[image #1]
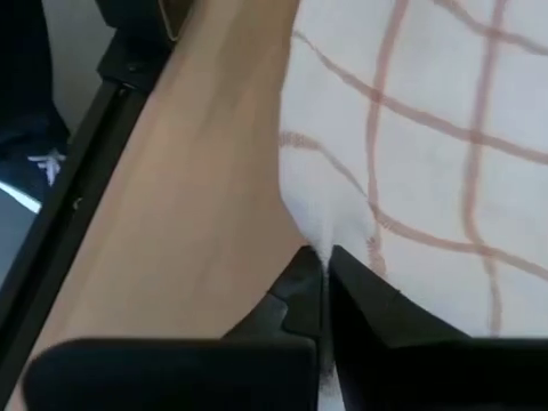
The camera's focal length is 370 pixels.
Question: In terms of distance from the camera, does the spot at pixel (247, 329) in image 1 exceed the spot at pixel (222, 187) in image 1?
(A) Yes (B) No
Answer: (B)

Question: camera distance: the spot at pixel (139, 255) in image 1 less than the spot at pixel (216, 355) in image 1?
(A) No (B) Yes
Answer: (A)

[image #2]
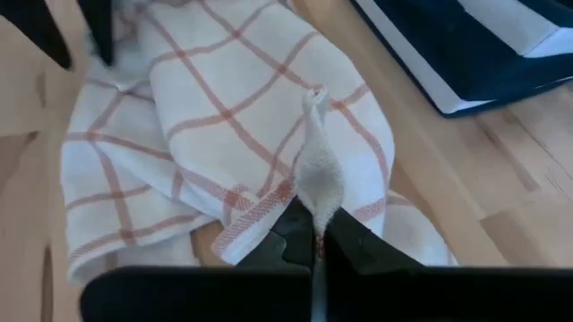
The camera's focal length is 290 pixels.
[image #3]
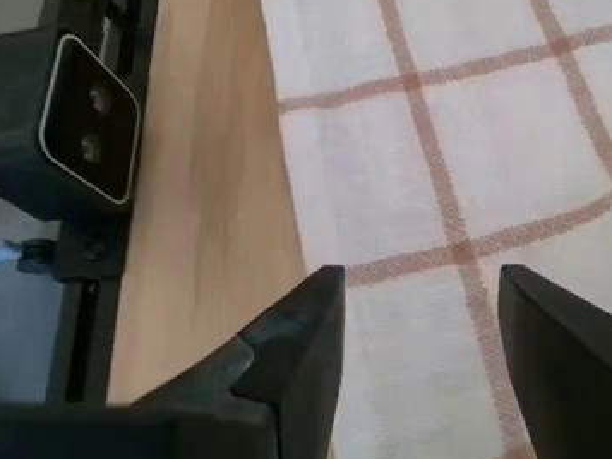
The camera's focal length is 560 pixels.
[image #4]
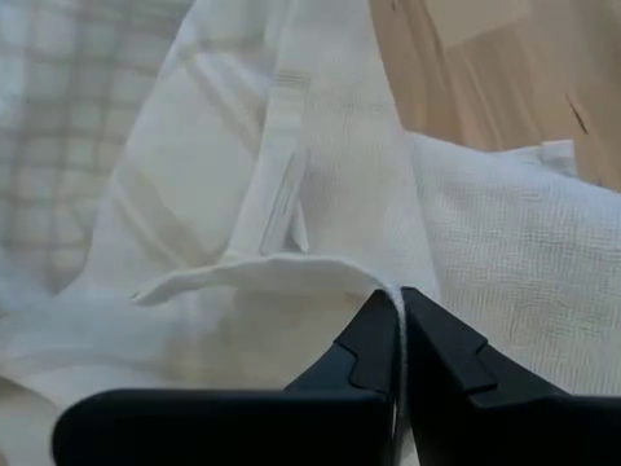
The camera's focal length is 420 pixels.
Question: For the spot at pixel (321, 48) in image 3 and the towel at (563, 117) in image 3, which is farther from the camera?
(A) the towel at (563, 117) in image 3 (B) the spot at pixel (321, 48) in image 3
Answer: (B)

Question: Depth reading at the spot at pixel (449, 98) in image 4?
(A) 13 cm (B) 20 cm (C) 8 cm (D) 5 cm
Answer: (B)

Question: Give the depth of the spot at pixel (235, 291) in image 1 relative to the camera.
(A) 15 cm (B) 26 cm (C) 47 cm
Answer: (A)

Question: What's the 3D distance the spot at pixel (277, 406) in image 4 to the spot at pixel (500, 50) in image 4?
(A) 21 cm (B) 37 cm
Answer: (A)

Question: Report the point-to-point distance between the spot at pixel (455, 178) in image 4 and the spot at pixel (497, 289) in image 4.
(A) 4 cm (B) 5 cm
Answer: (B)

